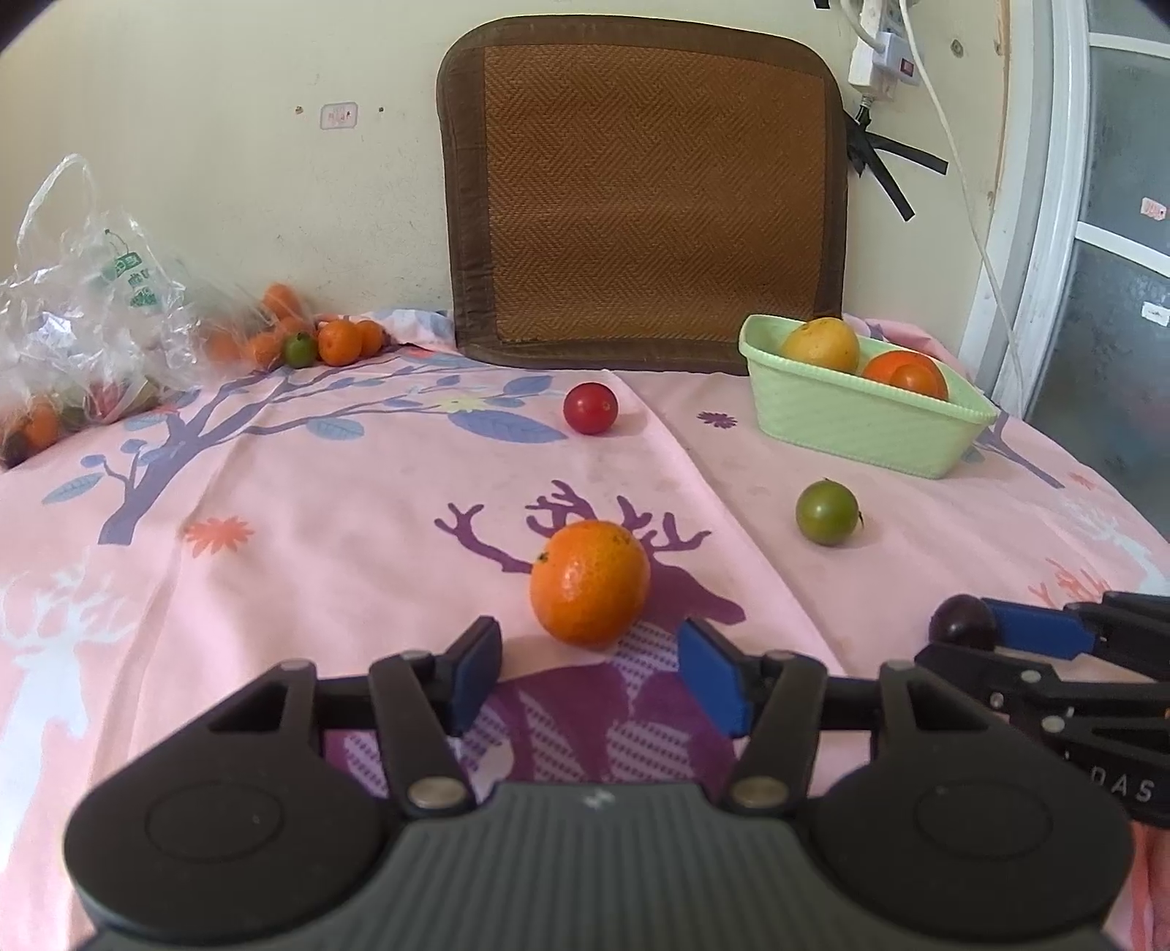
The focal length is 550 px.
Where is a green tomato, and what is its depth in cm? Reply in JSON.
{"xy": [826, 506], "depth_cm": 21.9}
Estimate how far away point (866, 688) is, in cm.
9.4
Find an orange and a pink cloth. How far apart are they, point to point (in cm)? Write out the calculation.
Orange: at (591, 576), depth ≈ 15.1 cm
Pink cloth: at (209, 540), depth ≈ 18.5 cm
Gap across the image ≈ 16.1 cm
Depth gap = 18.5 − 15.1 = 3.4 cm
Total distance = √(gap across the image² + depth gap²) = √(16.1² + 3.4²) = 16.5 cm
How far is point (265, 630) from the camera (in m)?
0.154
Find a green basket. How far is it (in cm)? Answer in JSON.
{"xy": [810, 407], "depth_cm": 29.7}
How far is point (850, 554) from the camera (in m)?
0.224
